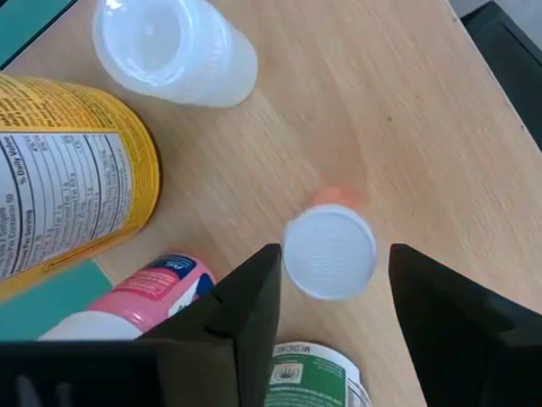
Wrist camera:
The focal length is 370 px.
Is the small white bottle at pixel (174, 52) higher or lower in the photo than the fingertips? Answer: Higher.
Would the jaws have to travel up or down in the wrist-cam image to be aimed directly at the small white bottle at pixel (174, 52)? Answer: Up.
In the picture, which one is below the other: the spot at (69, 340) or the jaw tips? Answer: The spot at (69, 340).
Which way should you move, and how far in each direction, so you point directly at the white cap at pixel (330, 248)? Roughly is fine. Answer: 5mm to the left, then 12mm up.
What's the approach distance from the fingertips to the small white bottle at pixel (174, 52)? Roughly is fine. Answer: 10mm.
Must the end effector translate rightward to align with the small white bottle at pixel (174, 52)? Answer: No.
